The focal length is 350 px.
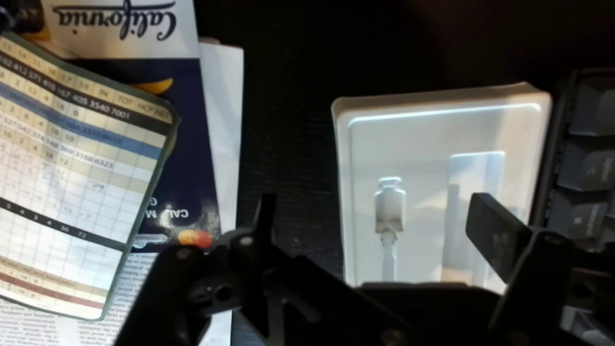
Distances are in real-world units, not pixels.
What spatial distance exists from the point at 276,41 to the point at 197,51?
0.04 meters

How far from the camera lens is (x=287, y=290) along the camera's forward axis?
88 millimetres

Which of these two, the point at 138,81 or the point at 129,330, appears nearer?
the point at 129,330

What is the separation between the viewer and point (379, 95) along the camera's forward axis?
163mm

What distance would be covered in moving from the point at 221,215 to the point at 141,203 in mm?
39

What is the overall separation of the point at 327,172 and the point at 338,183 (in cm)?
1.0

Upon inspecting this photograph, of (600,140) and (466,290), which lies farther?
(600,140)

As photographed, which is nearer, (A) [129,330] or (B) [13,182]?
(A) [129,330]

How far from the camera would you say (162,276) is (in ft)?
0.32

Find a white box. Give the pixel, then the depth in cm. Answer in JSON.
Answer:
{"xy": [394, 140], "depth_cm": 15.8}

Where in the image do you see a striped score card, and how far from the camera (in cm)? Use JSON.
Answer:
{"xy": [71, 187], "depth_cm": 16.7}

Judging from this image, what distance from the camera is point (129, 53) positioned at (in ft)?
0.50

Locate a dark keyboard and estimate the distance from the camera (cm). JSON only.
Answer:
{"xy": [588, 168], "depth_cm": 14.1}

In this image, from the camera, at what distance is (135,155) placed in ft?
0.54

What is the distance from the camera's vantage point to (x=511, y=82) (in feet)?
0.53

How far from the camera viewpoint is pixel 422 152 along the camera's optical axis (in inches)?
6.34

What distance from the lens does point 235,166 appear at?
17.5 centimetres

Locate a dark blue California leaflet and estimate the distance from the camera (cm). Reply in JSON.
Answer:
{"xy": [189, 144], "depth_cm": 17.0}

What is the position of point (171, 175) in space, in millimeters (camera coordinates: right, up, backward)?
(-69, 0, -176)

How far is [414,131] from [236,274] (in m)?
0.10

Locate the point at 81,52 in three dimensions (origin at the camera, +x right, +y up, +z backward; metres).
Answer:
(-0.099, 0.052, -0.152)
